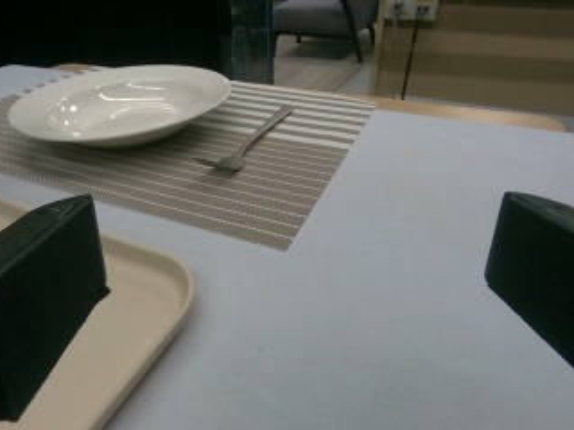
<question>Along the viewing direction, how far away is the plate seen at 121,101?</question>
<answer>17.2 inches</answer>
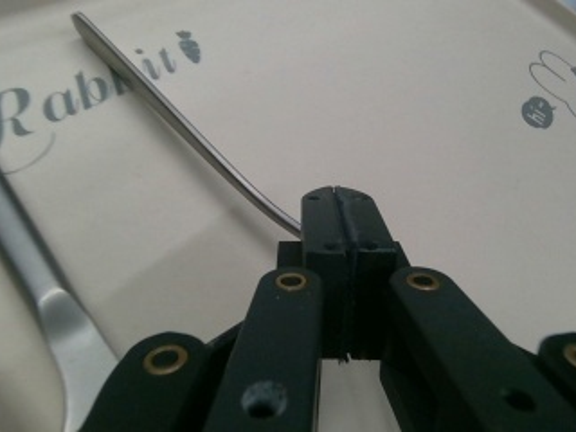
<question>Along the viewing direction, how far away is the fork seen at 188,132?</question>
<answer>5.9 inches</answer>
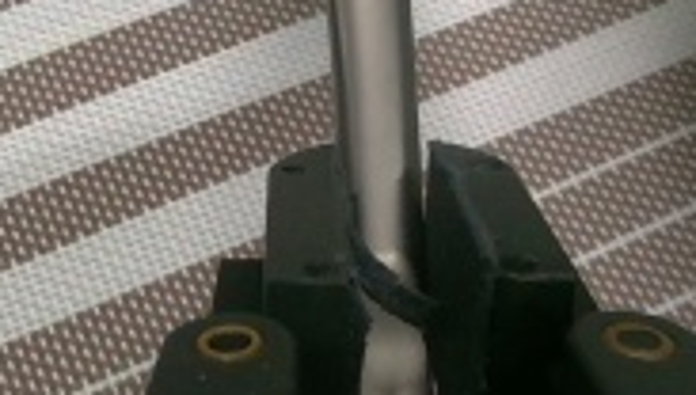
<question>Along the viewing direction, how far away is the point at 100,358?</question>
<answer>5.0 inches</answer>
